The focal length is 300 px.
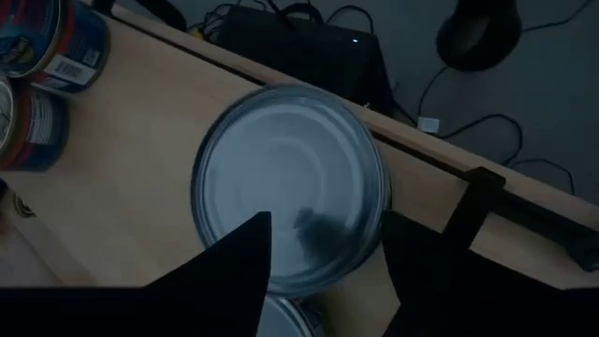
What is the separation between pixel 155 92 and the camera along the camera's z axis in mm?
250

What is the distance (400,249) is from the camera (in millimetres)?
89

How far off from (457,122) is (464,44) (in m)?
0.28

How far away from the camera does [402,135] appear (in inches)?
7.35

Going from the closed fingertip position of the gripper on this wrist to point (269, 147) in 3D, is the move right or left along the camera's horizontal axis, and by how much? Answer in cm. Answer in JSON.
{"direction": "left", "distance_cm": 2.4}

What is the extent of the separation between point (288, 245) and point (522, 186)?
14.1 cm

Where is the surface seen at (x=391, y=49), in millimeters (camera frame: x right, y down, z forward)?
(342, -459, 1152)

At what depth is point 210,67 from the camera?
23.2 centimetres

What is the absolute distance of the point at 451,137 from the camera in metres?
1.04

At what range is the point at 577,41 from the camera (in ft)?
3.07

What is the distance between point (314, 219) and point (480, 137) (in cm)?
107.4

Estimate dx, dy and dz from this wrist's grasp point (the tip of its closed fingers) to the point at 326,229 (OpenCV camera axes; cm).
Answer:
(-0.1, 0.4, 0.7)

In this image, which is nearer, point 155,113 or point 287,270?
point 287,270

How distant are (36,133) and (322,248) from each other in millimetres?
273

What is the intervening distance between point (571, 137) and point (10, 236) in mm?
1411

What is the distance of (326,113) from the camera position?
119mm

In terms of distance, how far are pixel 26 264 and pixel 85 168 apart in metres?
0.40

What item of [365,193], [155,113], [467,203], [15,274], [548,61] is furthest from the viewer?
[548,61]

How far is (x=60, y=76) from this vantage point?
247mm

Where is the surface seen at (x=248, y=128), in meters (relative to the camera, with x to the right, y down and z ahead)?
(-0.023, -0.017, 0.129)

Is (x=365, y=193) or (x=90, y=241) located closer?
(x=365, y=193)

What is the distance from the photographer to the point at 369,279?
0.17m

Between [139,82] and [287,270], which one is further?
[139,82]

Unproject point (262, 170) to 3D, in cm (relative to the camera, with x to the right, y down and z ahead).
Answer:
(-1.6, 0.0, 12.7)

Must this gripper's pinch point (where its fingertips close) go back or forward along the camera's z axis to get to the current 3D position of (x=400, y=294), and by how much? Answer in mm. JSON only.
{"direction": "back", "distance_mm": 19}

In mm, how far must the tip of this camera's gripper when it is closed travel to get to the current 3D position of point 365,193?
17

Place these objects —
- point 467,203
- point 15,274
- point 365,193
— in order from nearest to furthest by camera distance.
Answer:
point 365,193 < point 467,203 < point 15,274
